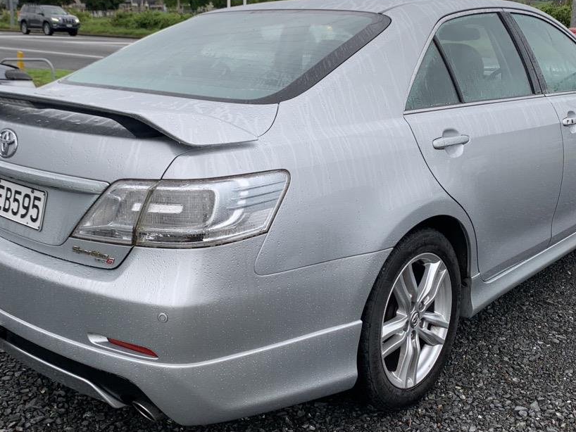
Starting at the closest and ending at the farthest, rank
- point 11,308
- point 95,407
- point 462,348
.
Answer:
point 11,308
point 95,407
point 462,348

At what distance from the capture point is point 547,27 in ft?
12.4

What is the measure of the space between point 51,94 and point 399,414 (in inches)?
69.1

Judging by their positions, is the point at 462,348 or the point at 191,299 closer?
the point at 191,299

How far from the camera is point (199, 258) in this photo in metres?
1.89

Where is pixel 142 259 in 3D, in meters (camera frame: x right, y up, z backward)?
(-0.40, -0.12, -1.92)

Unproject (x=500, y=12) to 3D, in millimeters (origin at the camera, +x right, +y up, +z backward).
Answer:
(1034, 994, -3356)

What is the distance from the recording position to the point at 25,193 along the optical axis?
86.5 inches

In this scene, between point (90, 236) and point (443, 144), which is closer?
point (90, 236)

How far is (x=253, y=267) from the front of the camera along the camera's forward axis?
195 cm

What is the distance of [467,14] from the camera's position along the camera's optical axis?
3073mm

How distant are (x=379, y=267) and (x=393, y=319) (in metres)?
0.31

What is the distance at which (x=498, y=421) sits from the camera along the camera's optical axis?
265 cm

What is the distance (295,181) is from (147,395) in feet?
2.43

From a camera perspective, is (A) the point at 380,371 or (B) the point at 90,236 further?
(A) the point at 380,371

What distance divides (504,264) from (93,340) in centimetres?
187

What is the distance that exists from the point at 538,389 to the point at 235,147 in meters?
1.71

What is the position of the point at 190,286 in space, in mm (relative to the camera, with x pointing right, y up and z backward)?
(-264, -190, -1882)

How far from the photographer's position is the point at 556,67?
366 cm

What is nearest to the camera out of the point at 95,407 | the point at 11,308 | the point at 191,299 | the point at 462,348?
the point at 191,299

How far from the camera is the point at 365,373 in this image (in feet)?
7.88

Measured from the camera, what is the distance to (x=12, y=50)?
73.8 feet

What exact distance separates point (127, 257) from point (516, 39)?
2.36 meters
